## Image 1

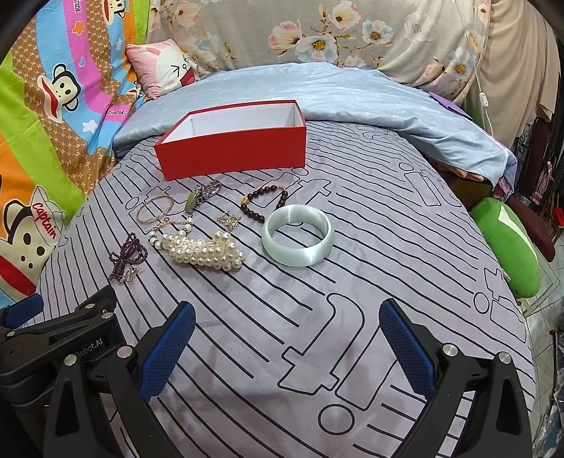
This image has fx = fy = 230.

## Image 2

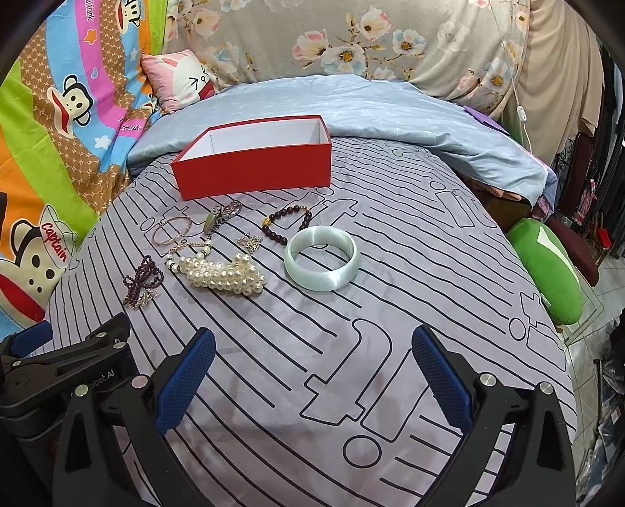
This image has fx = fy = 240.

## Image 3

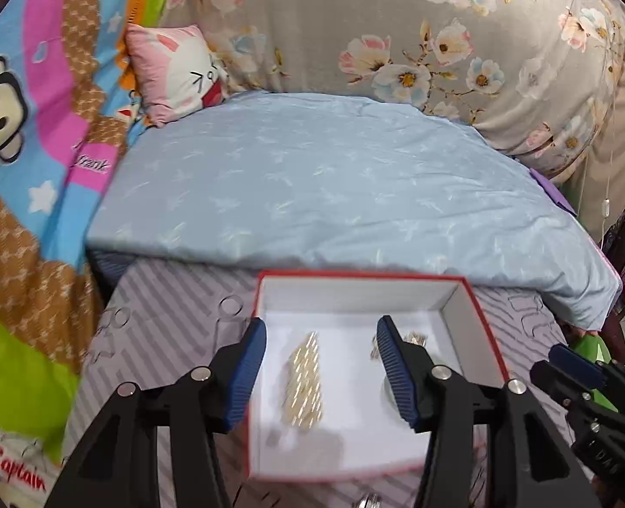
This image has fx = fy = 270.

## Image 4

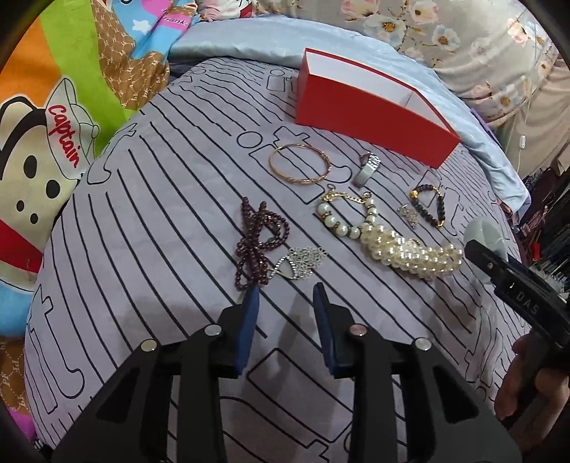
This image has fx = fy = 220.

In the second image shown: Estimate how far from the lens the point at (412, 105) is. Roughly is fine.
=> 0.72 metres.
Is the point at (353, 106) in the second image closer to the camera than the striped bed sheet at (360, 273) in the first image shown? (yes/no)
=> No.
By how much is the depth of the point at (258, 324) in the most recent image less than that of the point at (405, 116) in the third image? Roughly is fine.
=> 0.70 metres.
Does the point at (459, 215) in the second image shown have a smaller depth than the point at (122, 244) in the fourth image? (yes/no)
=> No.
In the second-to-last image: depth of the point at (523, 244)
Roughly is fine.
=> 0.39 metres.
